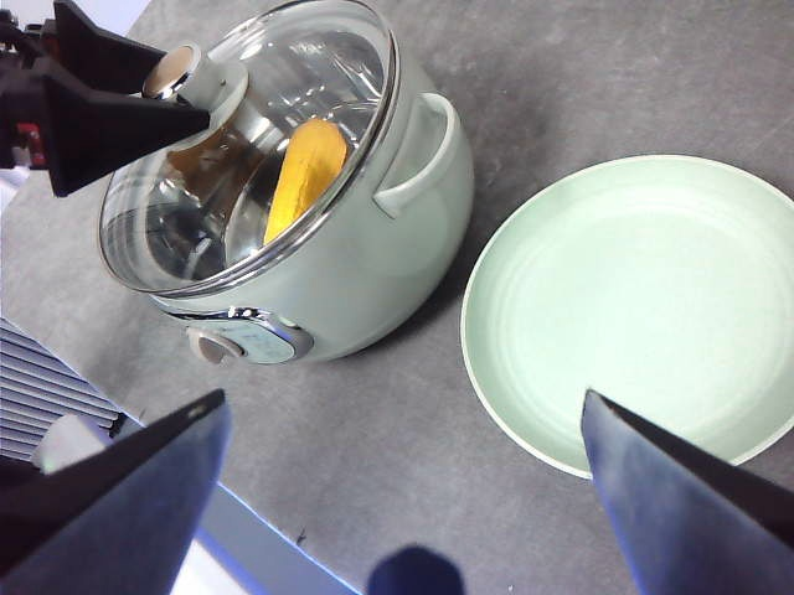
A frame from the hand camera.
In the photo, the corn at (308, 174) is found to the left of the gripper.
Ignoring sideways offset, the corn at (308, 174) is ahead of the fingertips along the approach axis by 297 millimetres.
